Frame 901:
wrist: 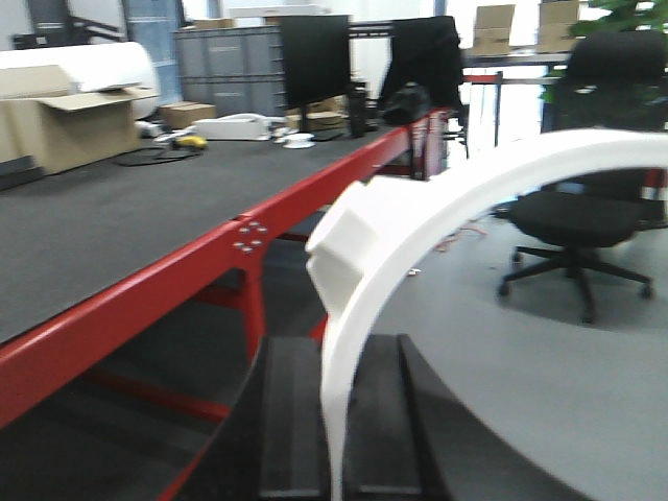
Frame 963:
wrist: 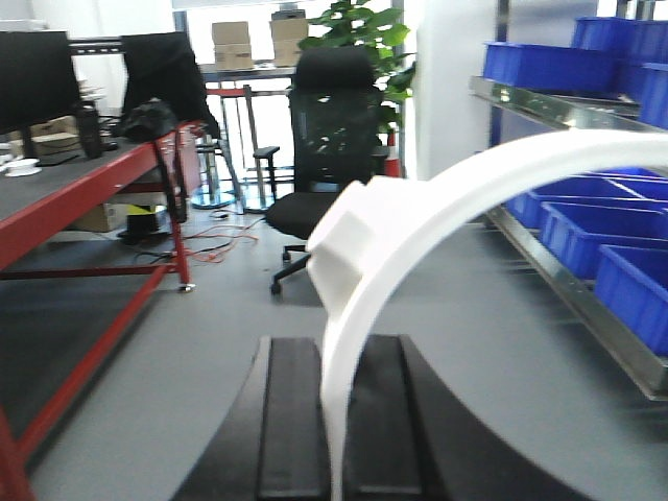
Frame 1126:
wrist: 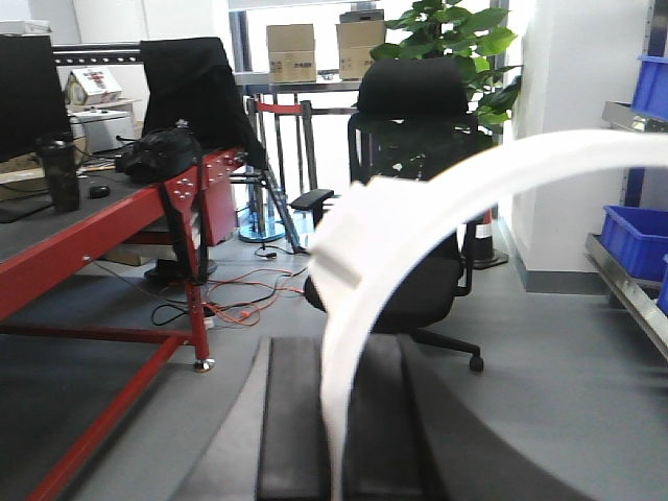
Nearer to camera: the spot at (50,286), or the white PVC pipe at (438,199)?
the white PVC pipe at (438,199)

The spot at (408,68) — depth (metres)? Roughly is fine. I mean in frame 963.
3.3 m

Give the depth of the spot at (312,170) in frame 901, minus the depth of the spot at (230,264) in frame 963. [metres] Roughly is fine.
-1.2 m

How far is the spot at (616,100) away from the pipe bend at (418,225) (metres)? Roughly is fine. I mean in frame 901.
2.4 m

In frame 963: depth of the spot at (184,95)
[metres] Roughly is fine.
2.5 m

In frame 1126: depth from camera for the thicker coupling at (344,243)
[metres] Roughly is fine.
0.1 m

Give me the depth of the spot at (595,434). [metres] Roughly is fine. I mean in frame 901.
1.5 m

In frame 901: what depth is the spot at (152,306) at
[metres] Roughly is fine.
1.0 m

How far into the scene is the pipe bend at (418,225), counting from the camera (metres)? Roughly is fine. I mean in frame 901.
0.1 m

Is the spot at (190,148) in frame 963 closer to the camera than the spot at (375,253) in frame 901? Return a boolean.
false

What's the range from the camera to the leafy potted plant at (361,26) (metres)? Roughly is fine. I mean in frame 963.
3.2 m

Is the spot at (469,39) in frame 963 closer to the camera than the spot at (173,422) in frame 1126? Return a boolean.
false

